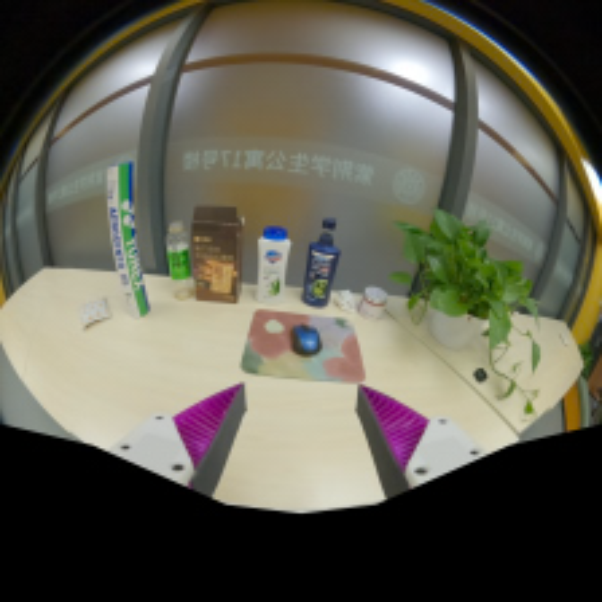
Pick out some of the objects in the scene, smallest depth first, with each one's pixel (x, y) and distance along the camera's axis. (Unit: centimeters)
small black object: [479, 374], 46.1 cm
potted green plant: [458, 278], 48.5 cm
blue computer mouse: [305, 339], 48.9 cm
colorful mouse pad: [267, 350], 49.1 cm
brown box: [216, 232], 50.0 cm
green plastic bottle: [178, 259], 53.3 cm
white bottle with blue cap: [272, 245], 54.4 cm
dark blue pump bottle: [323, 256], 56.4 cm
white small jar: [372, 305], 60.7 cm
white small packet: [345, 299], 65.3 cm

